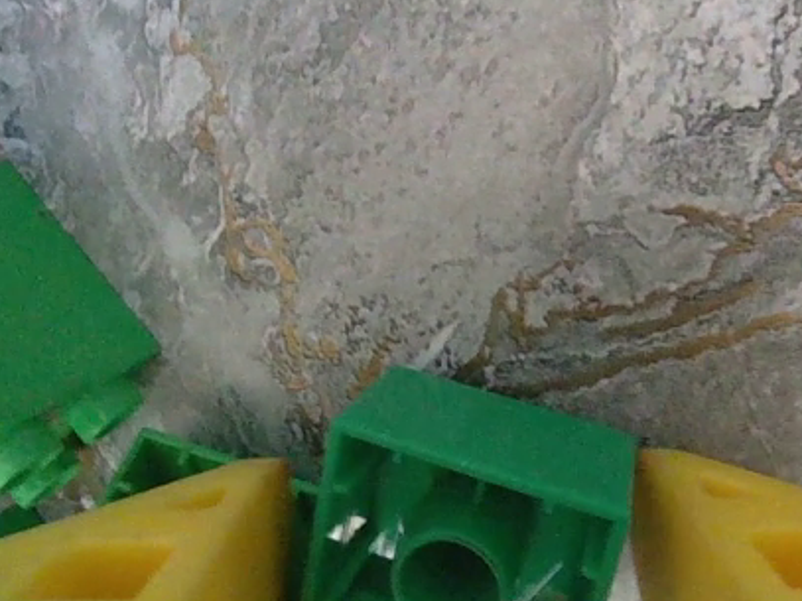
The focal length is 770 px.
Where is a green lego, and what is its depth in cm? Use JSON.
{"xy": [473, 515], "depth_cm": 8.0}
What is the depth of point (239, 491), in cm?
8.0
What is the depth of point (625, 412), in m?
0.097
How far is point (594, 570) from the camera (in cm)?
7.7
